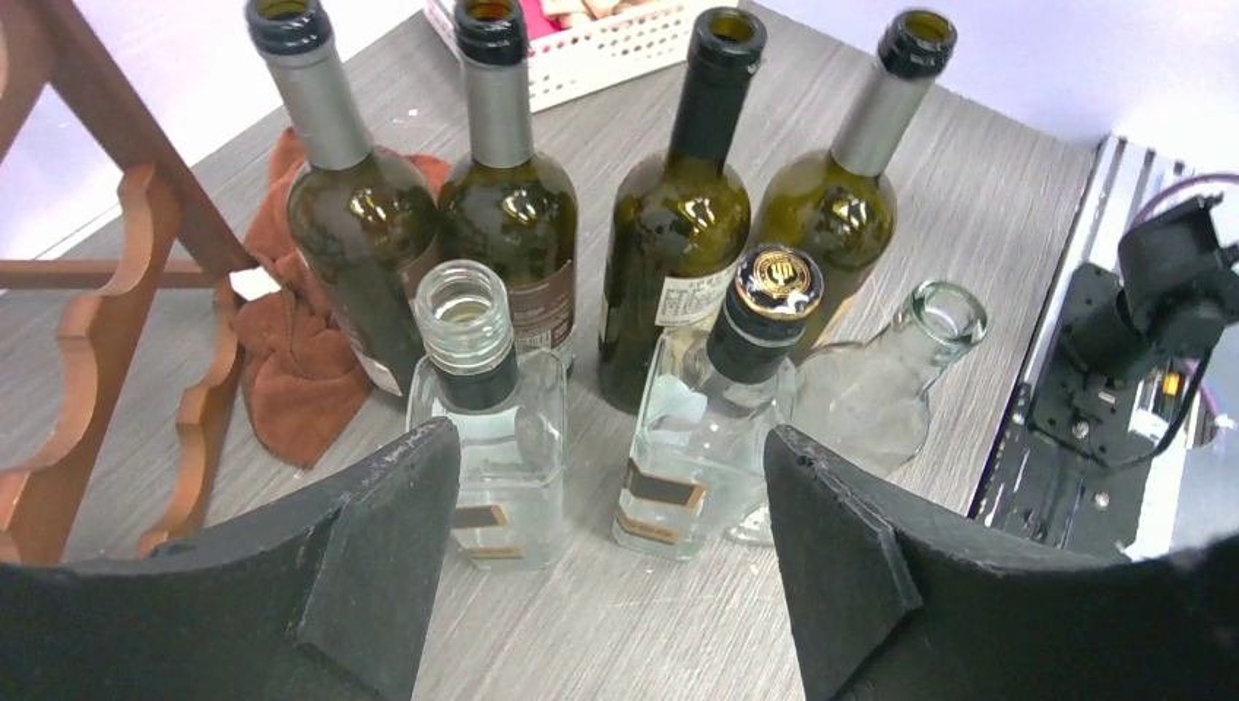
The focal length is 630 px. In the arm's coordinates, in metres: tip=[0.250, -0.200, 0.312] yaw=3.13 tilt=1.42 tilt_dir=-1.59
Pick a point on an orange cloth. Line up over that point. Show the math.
Orange cloth: at (303, 376)
Going straight down, the gripper lands at: (591, 624)
Error right in the image ~ -0.207 m
Error up in the image ~ 0.155 m
Image right, in the arm's axes = (cos(yaw), sin(yaw)) = (cos(3.13), sin(3.13)) = (-1.000, 0.012)
Image up, in the arm's axes = (-sin(yaw), cos(yaw)) = (-0.012, -1.000)
Move = error right * image right + error up * image up = -0.207 * (-1.000, 0.012) + 0.155 * (-0.012, -1.000) = (0.205, -0.157) m
Target = tip + move = (0.250, -0.200) + (0.205, -0.157) = (0.455, -0.357) m
Length of the move = sqrt(0.205**2 + (-0.157)**2) = 0.258 m
Lined up before the move (within 0.02 m)? 0.258 >= 0.02, so no
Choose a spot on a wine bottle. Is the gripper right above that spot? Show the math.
Wine bottle: at (363, 215)
Going straight down, the gripper lands at: (591, 624)
Error right in the image ~ -0.115 m
Error up in the image ~ 0.150 m
Image right, in the arm's axes = (cos(yaw), sin(yaw)) = (cos(3.13), sin(3.13)) = (-1.000, 0.012)
Image up, in the arm's axes = (-sin(yaw), cos(yaw)) = (-0.012, -1.000)
Move = error right * image right + error up * image up = -0.115 * (-1.000, 0.012) + 0.150 * (-0.012, -1.000) = (0.113, -0.151) m
Target = tip + move = (0.250, -0.200) + (0.113, -0.151) = (0.363, -0.351) m
Length of the move = sqrt(0.113**2 + (-0.151)**2) = 0.189 m
Lined up (within 0.02 m)? 0.189 >= 0.02, so no
